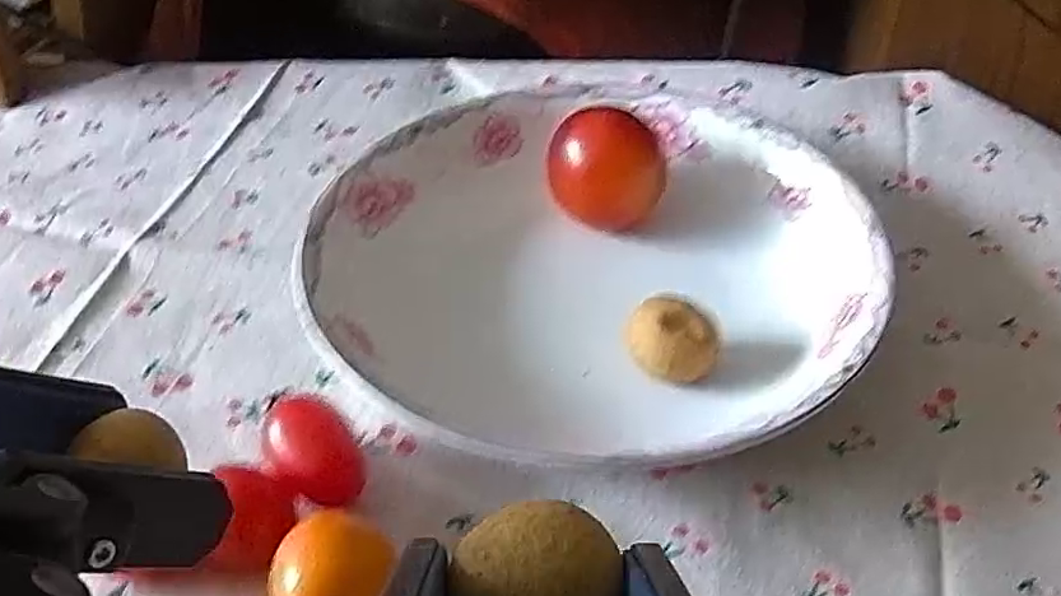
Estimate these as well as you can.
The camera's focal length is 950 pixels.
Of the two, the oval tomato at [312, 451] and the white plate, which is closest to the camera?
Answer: oval tomato
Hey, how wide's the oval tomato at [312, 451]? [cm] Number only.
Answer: 2.3
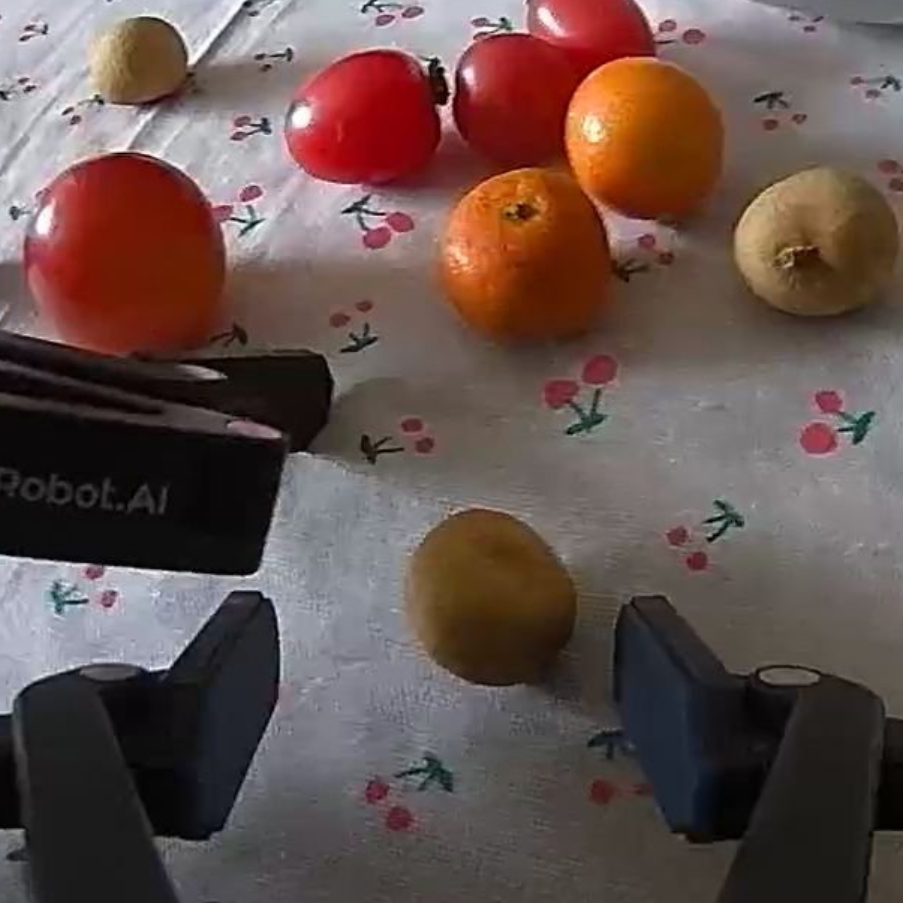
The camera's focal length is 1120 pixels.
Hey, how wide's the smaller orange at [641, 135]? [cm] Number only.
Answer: 3.1
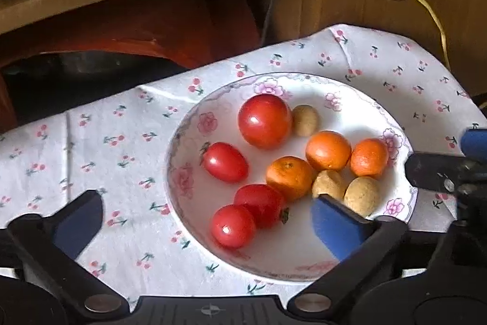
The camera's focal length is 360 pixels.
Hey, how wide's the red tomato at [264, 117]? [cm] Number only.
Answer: 4.2
